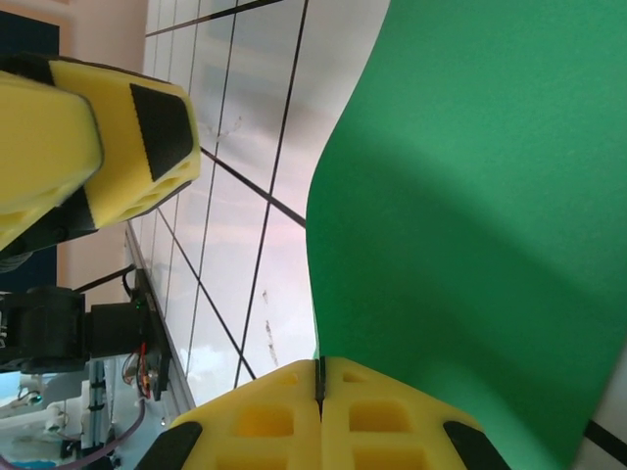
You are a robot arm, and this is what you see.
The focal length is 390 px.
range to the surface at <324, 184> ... 15.9cm
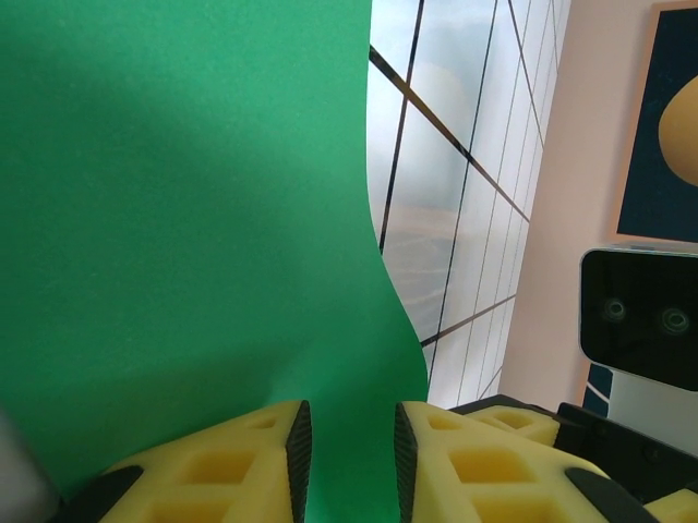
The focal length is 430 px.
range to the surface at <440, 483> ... 6.1cm
